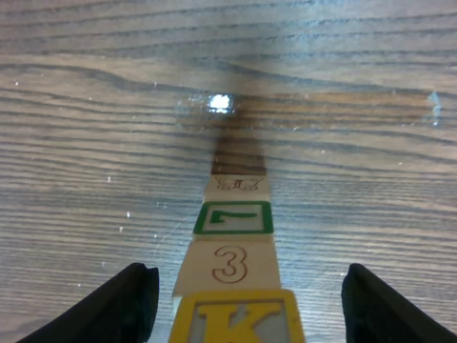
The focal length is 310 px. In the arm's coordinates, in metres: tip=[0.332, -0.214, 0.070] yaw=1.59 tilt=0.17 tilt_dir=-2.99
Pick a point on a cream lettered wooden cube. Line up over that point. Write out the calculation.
Cream lettered wooden cube: at (226, 266)
Spot straight below the gripper: (236, 281)
Offset right in the picture ≈ -0.003 m
Offset up in the picture ≈ 0.005 m
Picture right, in the arm's axes = (cos(yaw), sin(yaw)) = (cos(1.59), sin(1.59)) = (-0.019, 1.000)
Picture up, in the arm's axes = (-sin(yaw), cos(yaw)) = (-1.000, -0.019)
Move = offset right × picture right + offset up × picture up = -0.003 × (-0.019, 1.000) + 0.005 × (-1.000, -0.019) = (-0.005, -0.003) m
New position = tip + move = (0.332, -0.214) + (-0.005, -0.003) = (0.327, -0.217) m
Length of the move = √((-0.005)² + (-0.003)²) = 0.006 m
Lined up to begin with (within 0.02 m)? 0.006 < 0.02, so yes
